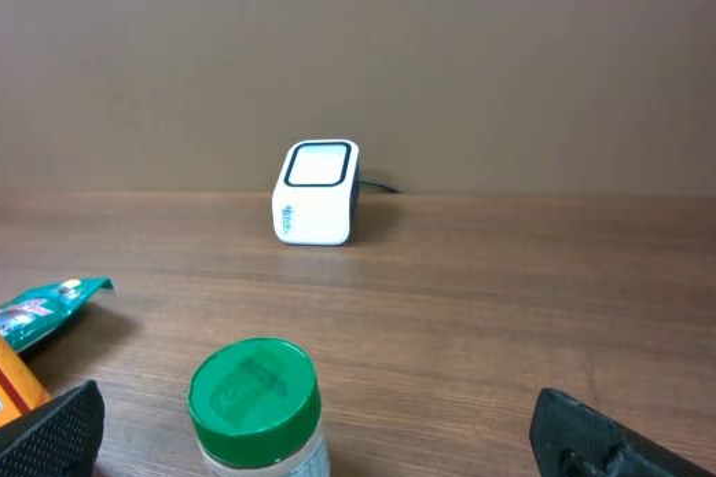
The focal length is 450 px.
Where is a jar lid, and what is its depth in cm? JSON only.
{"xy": [253, 397], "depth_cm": 21.5}
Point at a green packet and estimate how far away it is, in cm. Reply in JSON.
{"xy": [26, 318], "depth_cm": 36.9}
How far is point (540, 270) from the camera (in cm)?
43.4
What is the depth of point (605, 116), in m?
0.516
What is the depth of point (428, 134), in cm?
58.1
